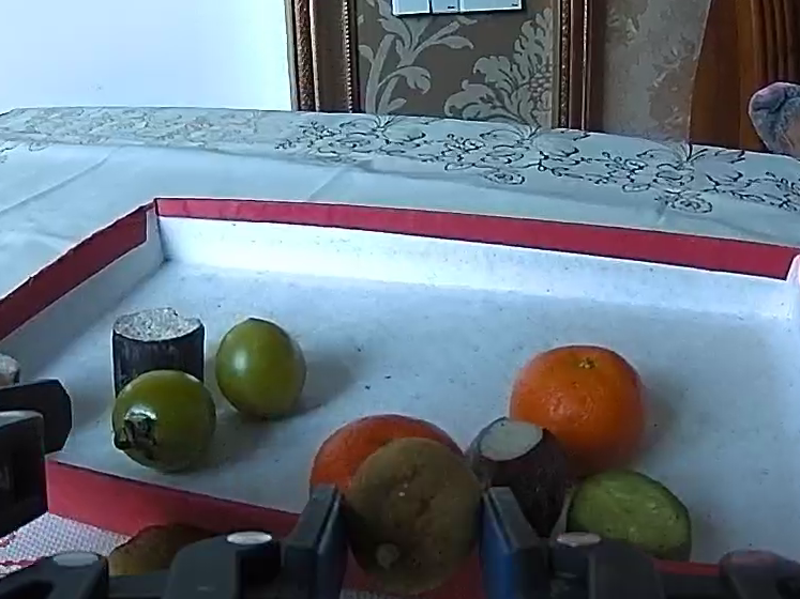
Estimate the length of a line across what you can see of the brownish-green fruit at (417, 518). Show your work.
Actual size ~ 2.8 cm
Edges: (401, 438), (432, 591)
Size in pixels = sqrt((432 - 401)**2 + (591 - 438)**2) = 156 px
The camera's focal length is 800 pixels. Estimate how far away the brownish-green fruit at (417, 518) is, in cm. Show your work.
Distance from the camera = focal length * actual size / size in pixels = 800 * 2.8 / 156 = 14.4 cm
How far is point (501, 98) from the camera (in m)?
1.02
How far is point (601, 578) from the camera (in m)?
0.08
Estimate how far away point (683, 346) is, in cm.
30.7
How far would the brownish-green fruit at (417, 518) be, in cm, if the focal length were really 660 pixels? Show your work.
Distance from the camera = focal length * actual size / size in pixels = 660 * 2.8 / 156 = 11.8 cm
